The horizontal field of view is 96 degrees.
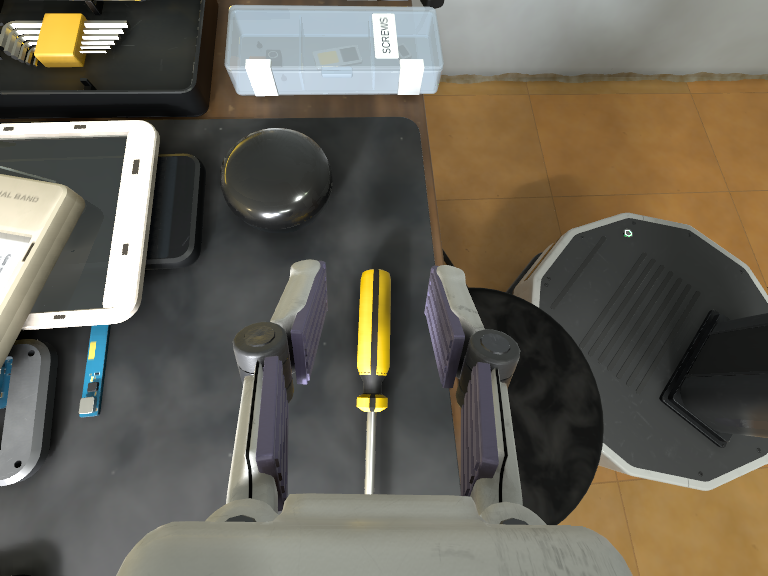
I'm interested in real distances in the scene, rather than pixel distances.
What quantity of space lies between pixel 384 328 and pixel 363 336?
0.011m

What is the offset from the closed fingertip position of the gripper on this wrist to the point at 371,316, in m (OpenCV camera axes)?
(-0.003, 0.006, 0.028)

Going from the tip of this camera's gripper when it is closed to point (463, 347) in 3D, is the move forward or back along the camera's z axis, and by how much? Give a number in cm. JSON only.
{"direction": "back", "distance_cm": 2.1}

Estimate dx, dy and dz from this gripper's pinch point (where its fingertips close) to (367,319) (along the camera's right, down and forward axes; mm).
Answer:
(-5, 7, 28)

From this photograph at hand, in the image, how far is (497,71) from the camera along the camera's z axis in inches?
46.66

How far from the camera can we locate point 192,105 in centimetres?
20.1

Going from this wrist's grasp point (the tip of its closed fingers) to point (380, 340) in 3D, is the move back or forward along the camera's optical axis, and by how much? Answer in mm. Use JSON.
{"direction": "forward", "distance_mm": 25}

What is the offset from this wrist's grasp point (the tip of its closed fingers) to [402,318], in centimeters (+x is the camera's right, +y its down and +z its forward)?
(1.2, 0.8, 4.3)

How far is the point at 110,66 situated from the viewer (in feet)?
0.703

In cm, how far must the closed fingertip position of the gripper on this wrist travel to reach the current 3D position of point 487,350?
5.0

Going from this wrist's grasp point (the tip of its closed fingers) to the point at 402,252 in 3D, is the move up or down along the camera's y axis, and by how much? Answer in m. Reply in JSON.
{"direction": "up", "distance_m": 0.027}

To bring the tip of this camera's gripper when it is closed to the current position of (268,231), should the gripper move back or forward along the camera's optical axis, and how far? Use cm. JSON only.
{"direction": "forward", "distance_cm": 4.3}

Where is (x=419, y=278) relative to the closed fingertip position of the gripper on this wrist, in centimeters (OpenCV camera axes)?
(2.2, -1.3, 5.0)

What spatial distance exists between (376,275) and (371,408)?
6.2cm

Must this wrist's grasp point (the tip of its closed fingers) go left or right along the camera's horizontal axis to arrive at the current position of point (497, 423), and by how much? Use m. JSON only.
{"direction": "right", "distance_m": 0.029}

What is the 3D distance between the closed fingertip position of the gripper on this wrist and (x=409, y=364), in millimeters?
50

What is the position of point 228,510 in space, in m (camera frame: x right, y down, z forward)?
(-0.028, 0.040, 0.062)

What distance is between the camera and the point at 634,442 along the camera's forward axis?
645mm

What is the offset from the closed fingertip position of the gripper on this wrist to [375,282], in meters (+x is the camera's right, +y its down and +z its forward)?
(-0.002, -0.010, 0.033)
